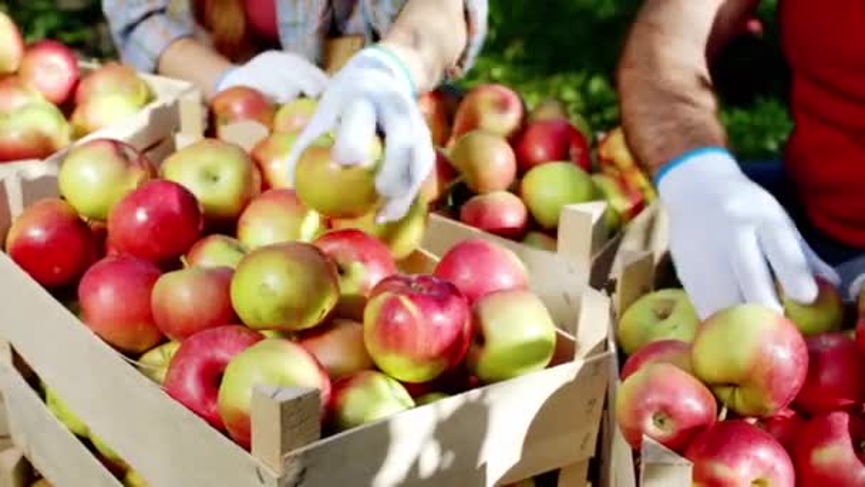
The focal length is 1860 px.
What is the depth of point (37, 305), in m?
1.386
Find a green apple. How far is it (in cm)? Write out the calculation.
Pixel: (657, 319)
Edges: (616, 335), (693, 306)
Span in the image = √((693 - 616)² + (335 - 306)²) = 82 px
Physical span ≈ 6.3 cm
Depth = focal length × physical span / span in the image = 1860 × 6.3 / 82 = 142.9 cm
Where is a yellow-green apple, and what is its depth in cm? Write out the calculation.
Pixel: (750, 359)
Edges: (700, 325), (798, 392)
Span in the image = √((798 - 700)² + (392 - 325)²) = 119 px
Physical span ≈ 8.0 cm
Depth = focal length × physical span / span in the image = 1860 × 8.0 / 119 = 125.0 cm
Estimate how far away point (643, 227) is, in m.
1.589
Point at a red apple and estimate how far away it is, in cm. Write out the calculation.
Pixel: (417, 326)
Edges: (367, 306), (467, 346)
Span in the image = √((467 - 367)² + (346 - 306)²) = 108 px
Physical span ≈ 7.5 cm
Depth = focal length × physical span / span in the image = 1860 × 7.5 / 108 = 129.2 cm
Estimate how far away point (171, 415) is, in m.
1.238
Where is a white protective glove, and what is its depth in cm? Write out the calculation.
Pixel: (733, 237)
Edges: (666, 165), (800, 302)
Span in the image = √((800 - 666)² + (302 - 165)²) = 192 px
Physical span ≈ 14.8 cm
Depth = focal length × physical span / span in the image = 1860 × 14.8 / 192 = 143.4 cm
